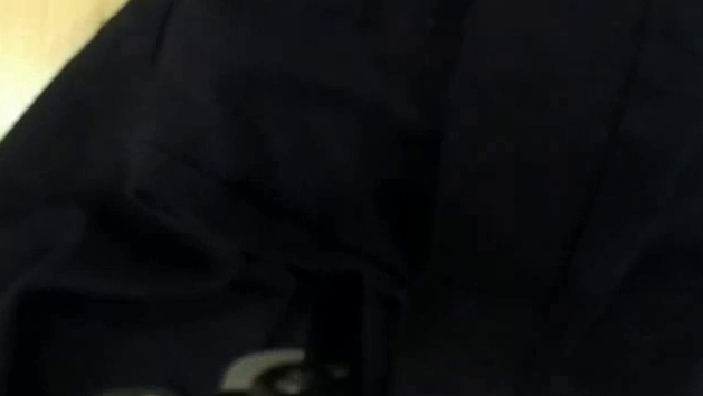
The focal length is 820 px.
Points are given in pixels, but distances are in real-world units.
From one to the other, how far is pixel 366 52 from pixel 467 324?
0.195ft

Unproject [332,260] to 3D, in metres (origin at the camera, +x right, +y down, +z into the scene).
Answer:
(-0.004, 0.013, 0.168)

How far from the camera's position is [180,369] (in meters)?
0.174

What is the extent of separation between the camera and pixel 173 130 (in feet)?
0.512

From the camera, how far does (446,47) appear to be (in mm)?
162

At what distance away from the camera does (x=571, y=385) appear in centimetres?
17.4

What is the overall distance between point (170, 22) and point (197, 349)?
6.6 centimetres

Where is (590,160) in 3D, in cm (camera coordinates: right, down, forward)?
(4.6, -0.7, 15.5)

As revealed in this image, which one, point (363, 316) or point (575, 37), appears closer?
point (575, 37)

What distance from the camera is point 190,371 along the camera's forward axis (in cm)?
17.4

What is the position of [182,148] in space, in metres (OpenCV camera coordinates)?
(-0.031, -0.009, 0.156)

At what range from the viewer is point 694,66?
0.150 metres

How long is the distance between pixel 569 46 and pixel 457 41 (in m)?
0.023

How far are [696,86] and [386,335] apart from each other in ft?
0.267

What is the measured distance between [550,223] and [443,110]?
0.102 feet

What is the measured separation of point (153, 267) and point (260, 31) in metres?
0.051

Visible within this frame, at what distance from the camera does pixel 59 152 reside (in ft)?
0.532

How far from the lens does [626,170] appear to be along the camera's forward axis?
15.7 cm

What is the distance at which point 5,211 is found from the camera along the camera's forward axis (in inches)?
6.47
